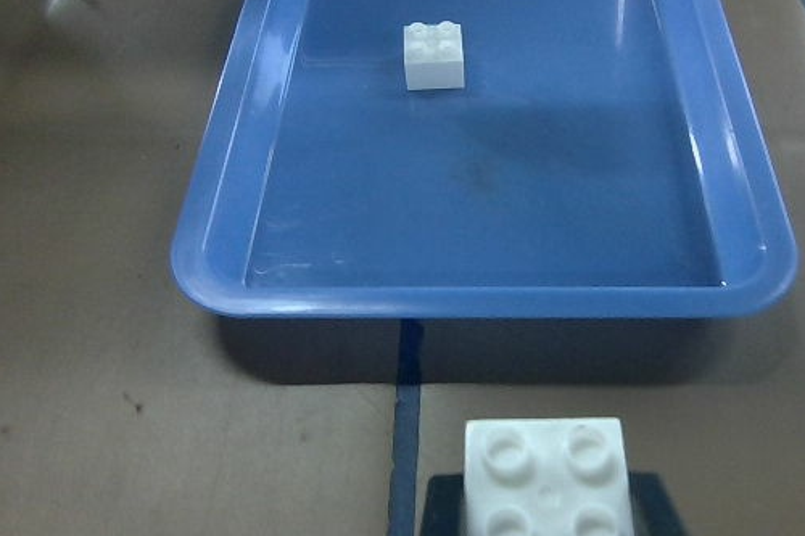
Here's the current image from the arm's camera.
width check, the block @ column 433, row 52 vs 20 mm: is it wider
yep
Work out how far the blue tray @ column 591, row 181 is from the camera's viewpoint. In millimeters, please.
376 mm
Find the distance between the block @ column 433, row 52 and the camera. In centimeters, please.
40.5 cm
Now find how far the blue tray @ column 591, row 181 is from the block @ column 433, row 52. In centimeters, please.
11.3 cm
